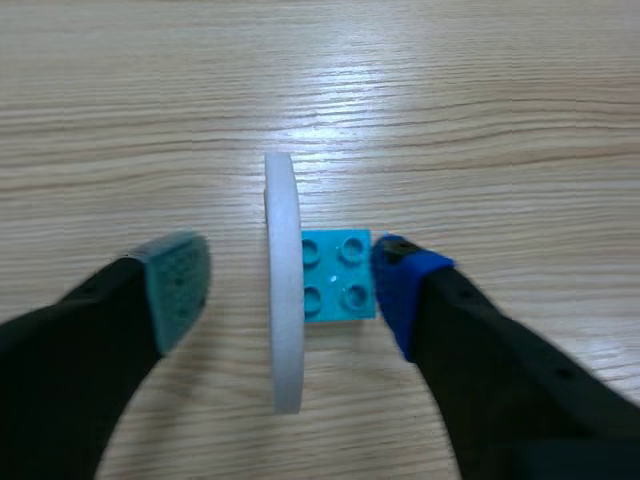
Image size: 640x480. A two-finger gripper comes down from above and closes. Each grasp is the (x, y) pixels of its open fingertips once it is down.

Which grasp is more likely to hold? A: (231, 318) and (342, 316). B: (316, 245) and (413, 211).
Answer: A

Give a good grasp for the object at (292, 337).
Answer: [[233, 286], [339, 283]]

